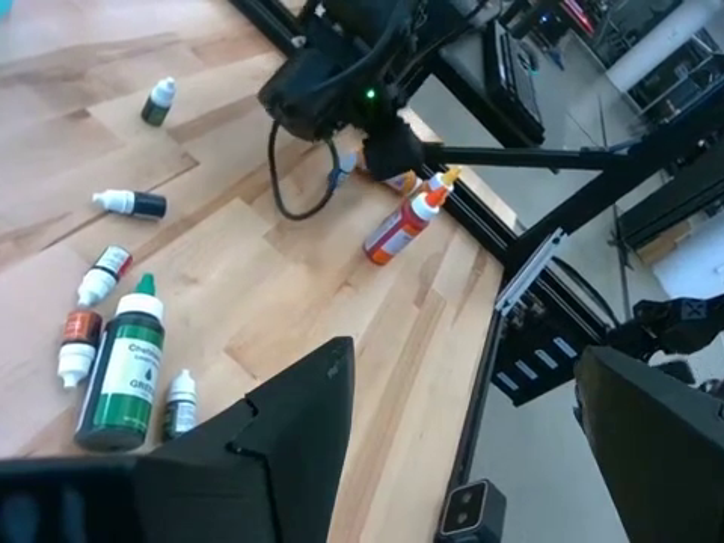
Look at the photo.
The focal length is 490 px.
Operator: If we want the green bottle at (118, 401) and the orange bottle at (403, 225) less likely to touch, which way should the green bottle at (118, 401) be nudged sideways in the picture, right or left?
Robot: Left
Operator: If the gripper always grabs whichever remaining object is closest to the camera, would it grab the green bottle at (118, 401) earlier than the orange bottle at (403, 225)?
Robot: Yes
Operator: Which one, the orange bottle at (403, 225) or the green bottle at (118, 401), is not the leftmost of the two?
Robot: The orange bottle
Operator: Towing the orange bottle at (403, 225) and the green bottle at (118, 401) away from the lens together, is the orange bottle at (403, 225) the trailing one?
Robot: No
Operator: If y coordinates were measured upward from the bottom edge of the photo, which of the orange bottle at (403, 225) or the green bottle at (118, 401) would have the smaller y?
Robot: The green bottle
